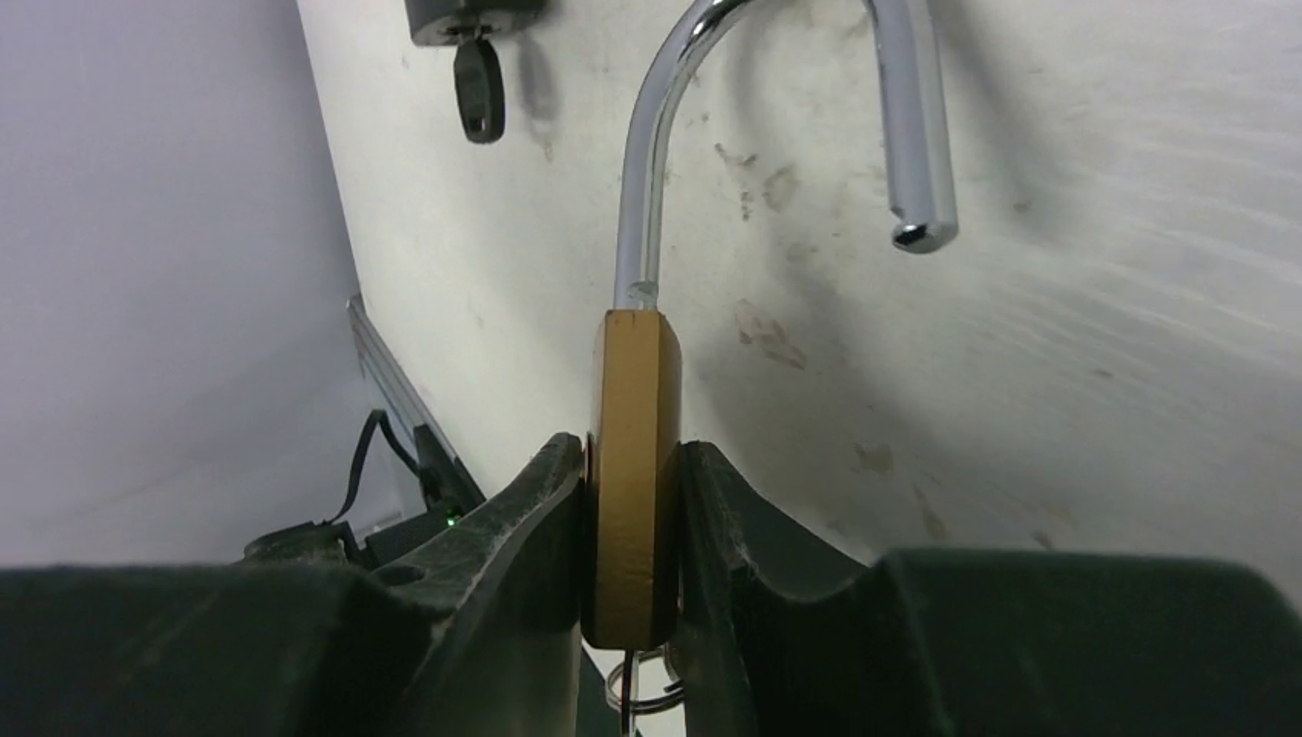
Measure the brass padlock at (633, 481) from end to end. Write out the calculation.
Actual size ≈ 5.3 cm
Endpoints: (628, 650), (640, 311)
Size in the image = √((640 - 628)² + (650 - 311)²) = 339 px
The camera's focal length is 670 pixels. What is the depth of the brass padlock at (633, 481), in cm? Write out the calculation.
Distance = focal length × actual size / size in the image = 670 × 5.3 / 339 = 10.5 cm
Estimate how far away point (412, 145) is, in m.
0.326
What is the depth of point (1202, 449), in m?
0.082
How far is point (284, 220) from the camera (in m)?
0.554
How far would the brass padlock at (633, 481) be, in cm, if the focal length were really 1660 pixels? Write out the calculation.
Distance = focal length × actual size / size in the image = 1660 × 5.3 / 339 = 26.0 cm
